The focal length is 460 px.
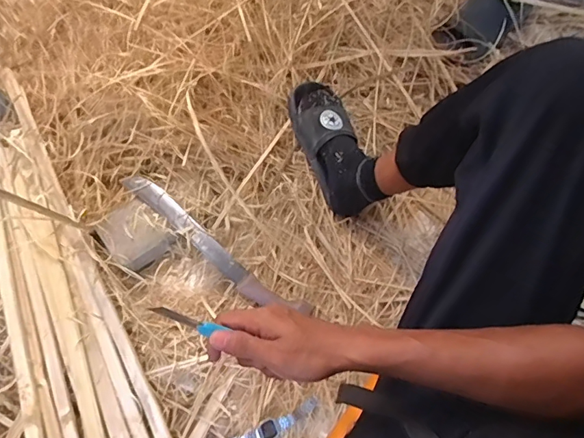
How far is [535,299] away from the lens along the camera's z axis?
500 mm

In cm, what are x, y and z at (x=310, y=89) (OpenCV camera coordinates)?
(3.4, -23.4, 83.2)

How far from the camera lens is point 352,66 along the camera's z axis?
3.016 feet

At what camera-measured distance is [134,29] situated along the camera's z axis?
82.1 centimetres

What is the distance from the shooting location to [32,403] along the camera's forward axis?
0.716 meters

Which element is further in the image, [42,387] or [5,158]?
[5,158]

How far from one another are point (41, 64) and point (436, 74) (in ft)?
2.661

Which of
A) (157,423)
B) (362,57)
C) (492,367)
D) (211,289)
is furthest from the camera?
(362,57)

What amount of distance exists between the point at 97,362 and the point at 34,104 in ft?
1.698

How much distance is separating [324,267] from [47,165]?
532 mm

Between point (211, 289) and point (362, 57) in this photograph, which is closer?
point (211, 289)

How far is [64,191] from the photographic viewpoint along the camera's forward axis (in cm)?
84.4

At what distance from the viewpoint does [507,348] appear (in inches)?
15.33

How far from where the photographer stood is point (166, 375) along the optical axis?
75.3 centimetres

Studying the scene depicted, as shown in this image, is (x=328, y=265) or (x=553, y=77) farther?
(x=328, y=265)

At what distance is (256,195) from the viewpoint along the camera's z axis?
2.775 ft

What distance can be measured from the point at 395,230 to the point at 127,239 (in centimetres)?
48.8

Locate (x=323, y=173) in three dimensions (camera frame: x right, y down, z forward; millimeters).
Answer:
(57, -83, 833)

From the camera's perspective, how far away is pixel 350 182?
0.801 metres

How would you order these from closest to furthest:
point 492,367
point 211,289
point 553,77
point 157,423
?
point 492,367
point 553,77
point 157,423
point 211,289

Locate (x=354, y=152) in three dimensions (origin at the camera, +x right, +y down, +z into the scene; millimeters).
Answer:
(112, -118, 811)

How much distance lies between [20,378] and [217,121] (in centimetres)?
53.0

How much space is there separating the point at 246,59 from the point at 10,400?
2.314 ft
